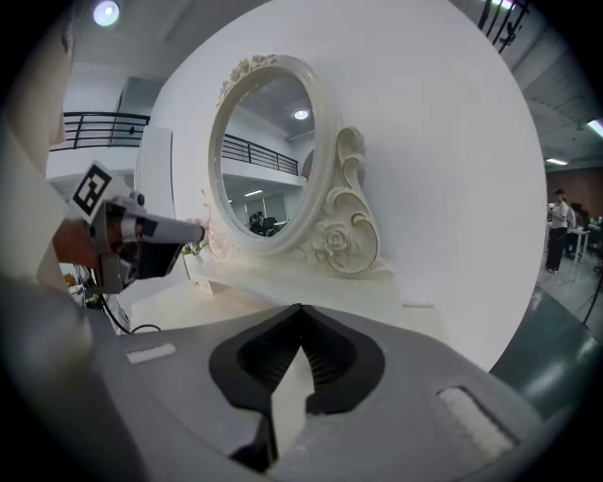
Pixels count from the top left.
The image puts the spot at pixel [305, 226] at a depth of 32.4 cm.
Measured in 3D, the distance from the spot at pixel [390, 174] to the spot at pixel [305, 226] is 21.0 cm.
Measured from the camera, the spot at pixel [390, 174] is 24.4 cm away.
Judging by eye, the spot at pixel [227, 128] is 45.6 cm from the camera.
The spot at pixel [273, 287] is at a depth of 32.7 cm.
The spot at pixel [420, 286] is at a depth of 25.6 cm.
